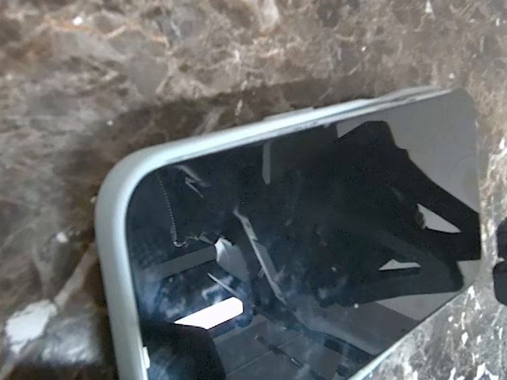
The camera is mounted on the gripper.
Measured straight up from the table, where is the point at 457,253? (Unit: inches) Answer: 0.6 inches
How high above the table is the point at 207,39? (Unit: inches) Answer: 0.0 inches
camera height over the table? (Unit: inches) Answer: 3.5 inches
